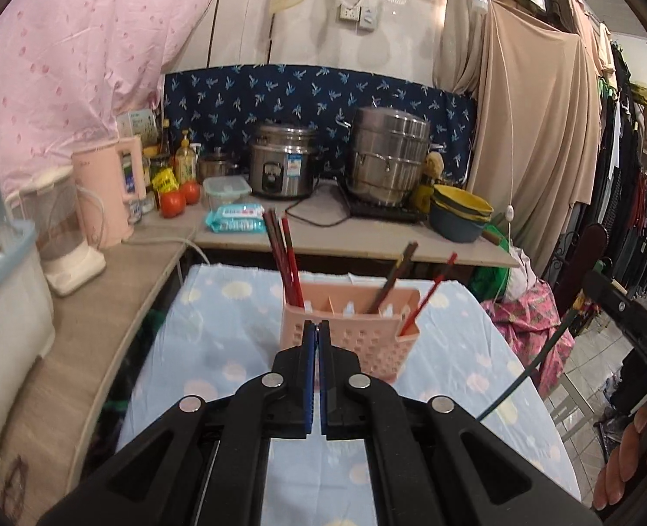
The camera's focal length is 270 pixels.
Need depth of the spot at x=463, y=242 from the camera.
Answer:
84.3 cm.
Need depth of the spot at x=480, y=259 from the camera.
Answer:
76.2 cm.
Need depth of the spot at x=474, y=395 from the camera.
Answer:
35.8 cm.
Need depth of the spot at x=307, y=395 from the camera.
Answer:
7.6 cm.
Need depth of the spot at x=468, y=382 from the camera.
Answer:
38.3 cm.
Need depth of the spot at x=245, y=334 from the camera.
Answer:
41.4 cm.
